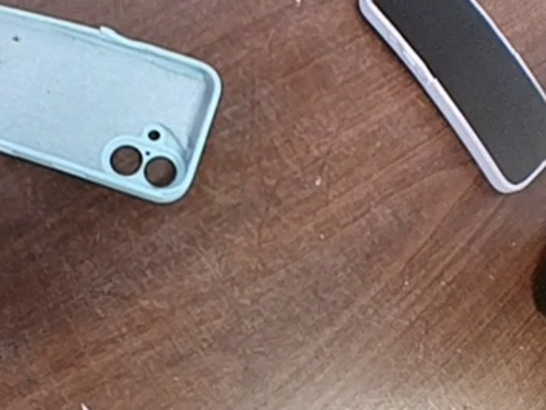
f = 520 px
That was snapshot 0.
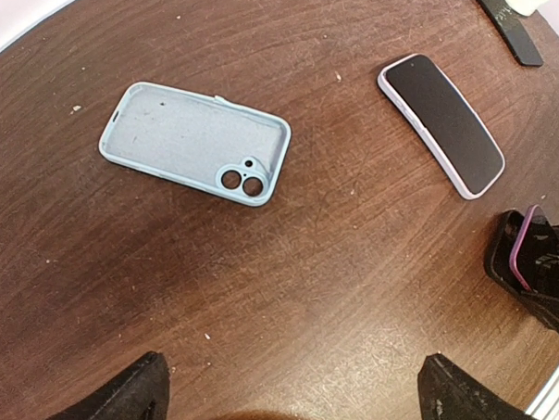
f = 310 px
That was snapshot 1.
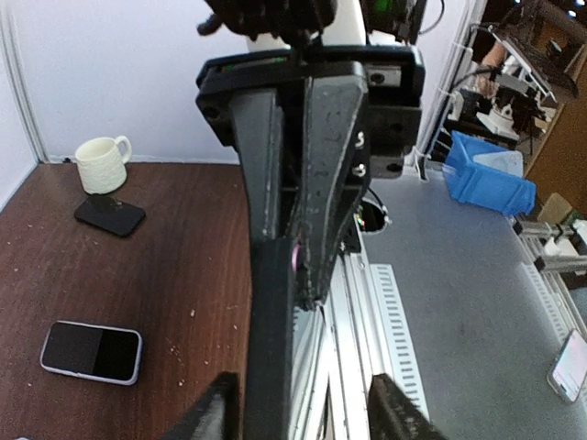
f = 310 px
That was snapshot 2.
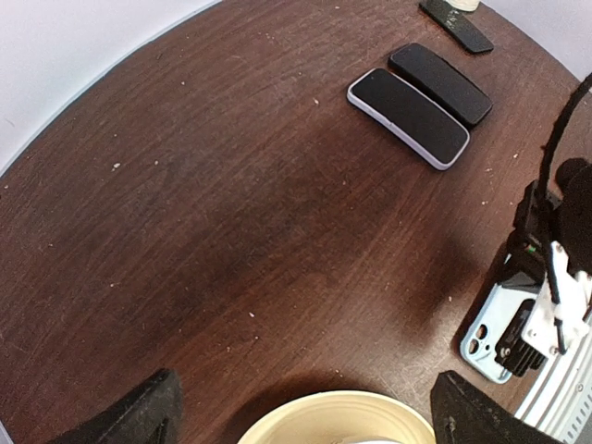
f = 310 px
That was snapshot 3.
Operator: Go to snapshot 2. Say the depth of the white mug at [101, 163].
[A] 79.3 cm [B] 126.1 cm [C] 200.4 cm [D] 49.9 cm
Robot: [D]
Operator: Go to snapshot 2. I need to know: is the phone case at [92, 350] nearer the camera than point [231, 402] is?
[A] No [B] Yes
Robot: [A]
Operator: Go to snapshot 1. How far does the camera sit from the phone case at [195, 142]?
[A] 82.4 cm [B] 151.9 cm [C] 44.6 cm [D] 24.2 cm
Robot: [D]
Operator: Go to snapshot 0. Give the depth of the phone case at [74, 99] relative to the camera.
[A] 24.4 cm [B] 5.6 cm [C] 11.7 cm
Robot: [A]
